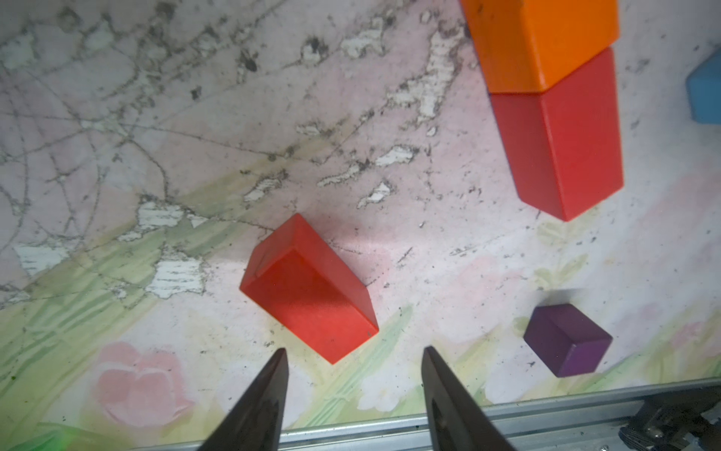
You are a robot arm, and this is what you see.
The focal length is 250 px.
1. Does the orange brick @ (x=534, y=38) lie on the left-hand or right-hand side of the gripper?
right
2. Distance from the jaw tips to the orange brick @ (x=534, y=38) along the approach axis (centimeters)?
3.3
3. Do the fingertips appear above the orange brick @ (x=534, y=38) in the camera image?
no
